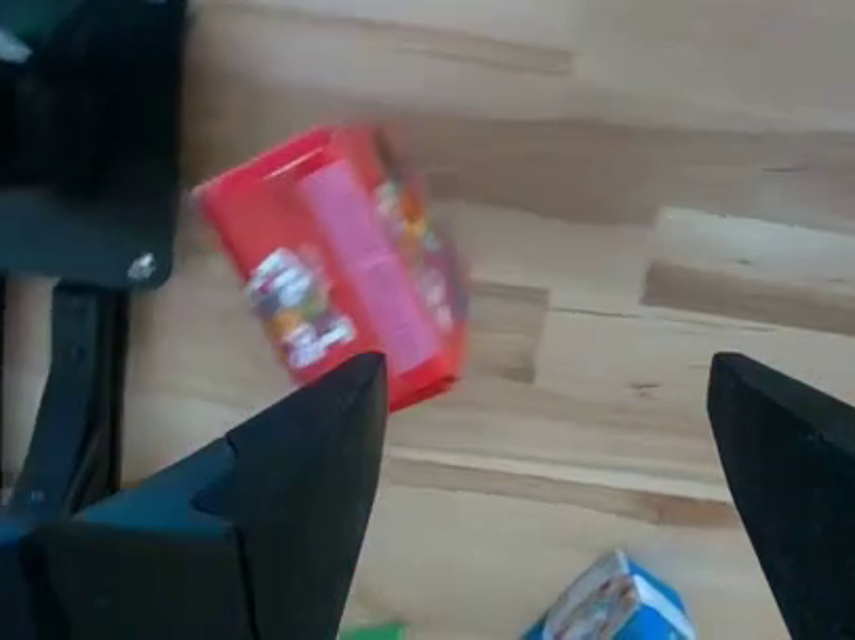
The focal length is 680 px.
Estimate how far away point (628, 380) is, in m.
0.310
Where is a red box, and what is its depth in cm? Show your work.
Location: (340, 276)
Edge pixels: (282, 144), (418, 401)
Apparent size = √((418 - 282)² + (401 - 144)²) = 291 px
Real size ≈ 7.3 cm
Depth = focal length × real size / apparent size = 680 × 7.3 / 291 = 17.1 cm
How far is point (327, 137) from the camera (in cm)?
16.8
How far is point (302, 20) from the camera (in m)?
0.276
